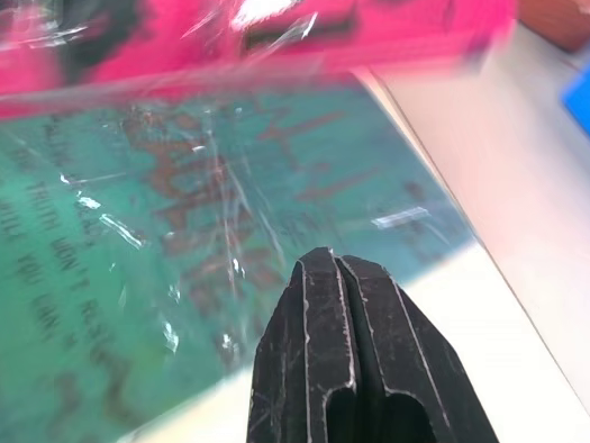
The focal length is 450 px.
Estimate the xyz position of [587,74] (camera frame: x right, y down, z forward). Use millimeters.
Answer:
(218, -110, 324)

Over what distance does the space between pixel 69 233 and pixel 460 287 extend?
18.8 centimetres

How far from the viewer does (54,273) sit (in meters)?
0.159

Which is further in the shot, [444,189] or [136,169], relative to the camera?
[444,189]

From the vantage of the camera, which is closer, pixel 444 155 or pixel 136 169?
pixel 136 169

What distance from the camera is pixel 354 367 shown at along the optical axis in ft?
0.200

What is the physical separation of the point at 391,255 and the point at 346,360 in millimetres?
166

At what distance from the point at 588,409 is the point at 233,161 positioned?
0.223 metres

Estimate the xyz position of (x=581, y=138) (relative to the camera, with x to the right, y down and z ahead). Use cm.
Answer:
(22.3, -6.4, 33.8)

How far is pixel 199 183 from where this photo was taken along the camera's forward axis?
0.196 metres

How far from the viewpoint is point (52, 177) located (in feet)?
0.579

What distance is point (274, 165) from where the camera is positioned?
0.709 feet

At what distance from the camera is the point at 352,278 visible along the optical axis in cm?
7.8

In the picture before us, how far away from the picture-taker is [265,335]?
0.230ft

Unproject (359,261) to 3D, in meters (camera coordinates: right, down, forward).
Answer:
(0.012, 0.007, 0.083)

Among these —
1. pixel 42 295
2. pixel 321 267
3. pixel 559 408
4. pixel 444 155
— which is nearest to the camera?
pixel 321 267

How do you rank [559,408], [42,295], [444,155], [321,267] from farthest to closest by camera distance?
1. [444,155]
2. [559,408]
3. [42,295]
4. [321,267]

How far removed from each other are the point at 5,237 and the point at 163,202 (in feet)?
0.190

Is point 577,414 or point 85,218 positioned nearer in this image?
point 85,218

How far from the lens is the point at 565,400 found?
22.7 cm

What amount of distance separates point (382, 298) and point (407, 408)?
0.060 ft

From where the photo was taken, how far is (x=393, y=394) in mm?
58

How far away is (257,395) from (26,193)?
0.492ft
